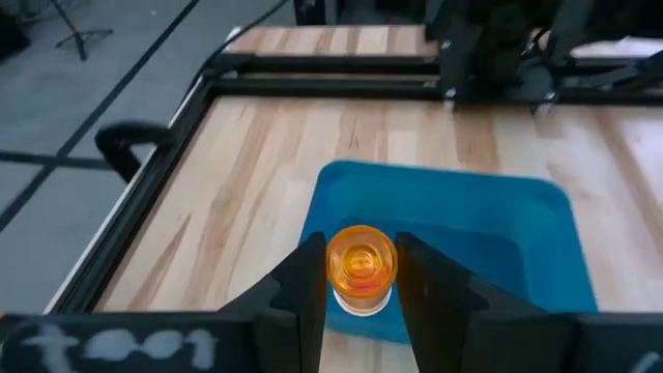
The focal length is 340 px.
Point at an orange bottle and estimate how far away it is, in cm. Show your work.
Pixel: (363, 265)
Endpoints: (362, 225), (362, 315)
Span in the image = 315 - 225 = 90 px
Physical span ~ 2.7 cm
Depth = focal length * physical span / span in the image = 340 * 2.7 / 90 = 10.2 cm
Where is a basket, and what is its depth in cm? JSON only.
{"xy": [539, 207], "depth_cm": 25.7}
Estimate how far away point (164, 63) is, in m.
2.054
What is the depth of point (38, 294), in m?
1.153
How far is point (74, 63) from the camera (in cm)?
215.1
